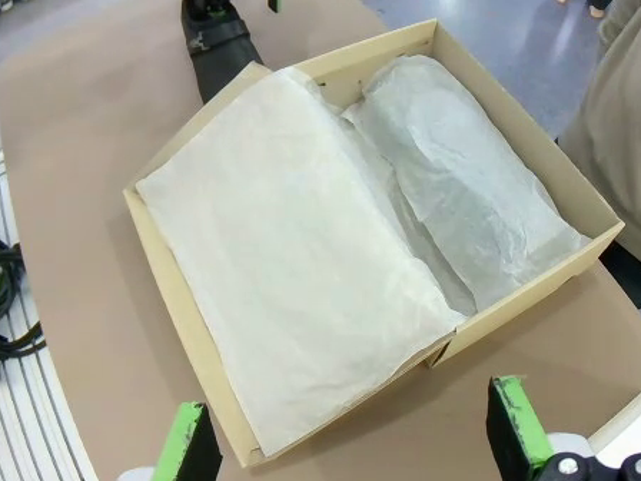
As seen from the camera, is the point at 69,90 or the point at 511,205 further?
the point at 69,90

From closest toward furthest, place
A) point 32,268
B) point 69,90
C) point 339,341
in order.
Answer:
point 339,341, point 32,268, point 69,90

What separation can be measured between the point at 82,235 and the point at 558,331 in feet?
1.858

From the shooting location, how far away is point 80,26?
2.737 ft

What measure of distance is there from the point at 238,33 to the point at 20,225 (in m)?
0.397

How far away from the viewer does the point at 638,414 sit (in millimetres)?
346

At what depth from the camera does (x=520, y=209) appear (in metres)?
0.471

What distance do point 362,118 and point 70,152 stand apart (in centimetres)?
41.5

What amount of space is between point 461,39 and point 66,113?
1.544m

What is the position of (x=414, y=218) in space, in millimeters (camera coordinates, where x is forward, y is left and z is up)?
(549, -100, 24)

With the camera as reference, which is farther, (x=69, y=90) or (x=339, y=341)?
(x=69, y=90)

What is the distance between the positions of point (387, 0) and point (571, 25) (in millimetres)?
760

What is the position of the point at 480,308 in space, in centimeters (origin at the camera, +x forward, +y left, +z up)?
(49.9, -15.8, -6.8)

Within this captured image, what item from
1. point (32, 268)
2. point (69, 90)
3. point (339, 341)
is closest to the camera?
point (339, 341)

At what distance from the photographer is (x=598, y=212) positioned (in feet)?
1.541

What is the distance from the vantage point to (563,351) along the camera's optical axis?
480 mm

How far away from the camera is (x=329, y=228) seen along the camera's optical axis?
17.98 inches

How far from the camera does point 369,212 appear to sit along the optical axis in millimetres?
442

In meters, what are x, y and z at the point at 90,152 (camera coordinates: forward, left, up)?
(0.674, 0.321, 0.121)

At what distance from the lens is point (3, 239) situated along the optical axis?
0.690m

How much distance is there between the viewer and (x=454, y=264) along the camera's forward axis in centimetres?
51.3

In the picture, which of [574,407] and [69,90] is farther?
[69,90]

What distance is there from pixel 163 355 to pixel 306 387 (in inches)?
6.67
